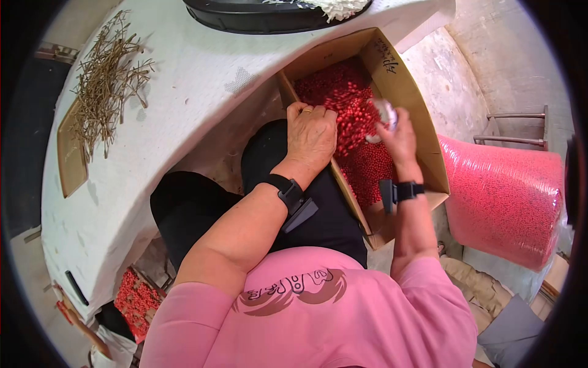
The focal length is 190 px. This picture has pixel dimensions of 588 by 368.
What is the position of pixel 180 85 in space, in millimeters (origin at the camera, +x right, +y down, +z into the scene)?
(-134, -117, 176)

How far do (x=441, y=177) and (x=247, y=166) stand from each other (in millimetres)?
458

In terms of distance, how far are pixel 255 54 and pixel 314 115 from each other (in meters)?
0.143

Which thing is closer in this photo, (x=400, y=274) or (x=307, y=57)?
(x=400, y=274)

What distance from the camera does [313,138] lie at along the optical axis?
0.287 m

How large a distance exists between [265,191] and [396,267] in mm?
280

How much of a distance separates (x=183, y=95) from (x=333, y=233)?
0.308 m

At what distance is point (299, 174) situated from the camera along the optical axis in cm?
28.0

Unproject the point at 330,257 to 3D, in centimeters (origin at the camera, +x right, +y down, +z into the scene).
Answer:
(6.1, 11.7, 27.6)

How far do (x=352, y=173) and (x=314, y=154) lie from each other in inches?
13.12

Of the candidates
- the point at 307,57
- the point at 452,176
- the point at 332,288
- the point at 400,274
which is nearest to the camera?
the point at 332,288

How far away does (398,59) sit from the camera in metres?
0.295

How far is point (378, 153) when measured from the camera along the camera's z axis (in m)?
0.569

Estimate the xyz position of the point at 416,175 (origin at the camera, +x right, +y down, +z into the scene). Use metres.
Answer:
(0.246, -0.013, 0.312)

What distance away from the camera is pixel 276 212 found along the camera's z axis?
255 mm

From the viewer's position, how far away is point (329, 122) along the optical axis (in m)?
0.279

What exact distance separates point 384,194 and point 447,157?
31.77 inches

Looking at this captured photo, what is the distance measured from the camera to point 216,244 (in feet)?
0.689

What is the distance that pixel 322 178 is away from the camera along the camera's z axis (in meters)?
0.344

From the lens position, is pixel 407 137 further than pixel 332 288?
Yes

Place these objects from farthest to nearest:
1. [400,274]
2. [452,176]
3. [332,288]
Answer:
1. [452,176]
2. [400,274]
3. [332,288]

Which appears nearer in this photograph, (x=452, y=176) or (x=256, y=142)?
(x=256, y=142)

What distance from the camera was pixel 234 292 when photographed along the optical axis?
18.4 centimetres
